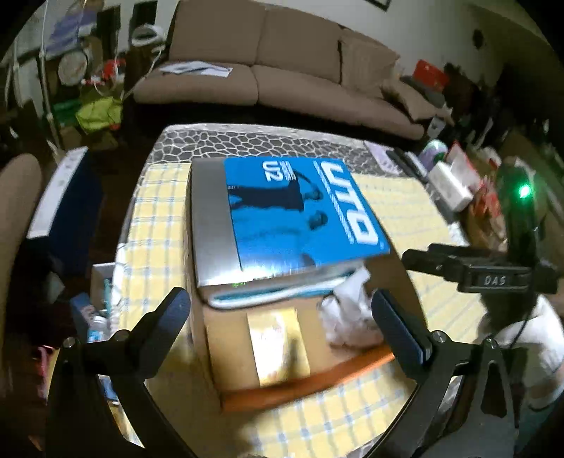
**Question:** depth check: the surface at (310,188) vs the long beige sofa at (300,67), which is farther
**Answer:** long beige sofa at (300,67)

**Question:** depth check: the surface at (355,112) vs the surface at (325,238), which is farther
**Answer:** surface at (355,112)

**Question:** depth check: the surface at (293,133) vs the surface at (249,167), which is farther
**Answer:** surface at (293,133)

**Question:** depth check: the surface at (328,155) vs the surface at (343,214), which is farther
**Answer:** surface at (328,155)

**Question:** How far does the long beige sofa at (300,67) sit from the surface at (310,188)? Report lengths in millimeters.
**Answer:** 1409

